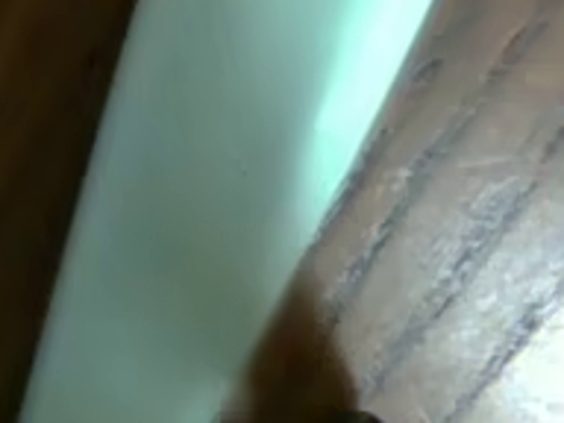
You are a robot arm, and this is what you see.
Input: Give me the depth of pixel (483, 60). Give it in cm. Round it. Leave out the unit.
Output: 9
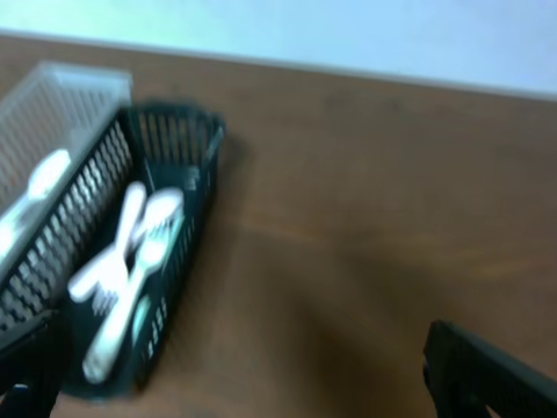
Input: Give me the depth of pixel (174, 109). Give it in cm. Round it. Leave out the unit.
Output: 40
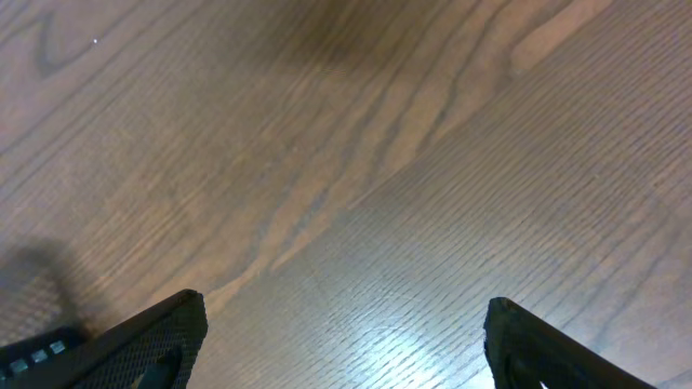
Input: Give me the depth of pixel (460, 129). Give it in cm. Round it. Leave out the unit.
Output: 24
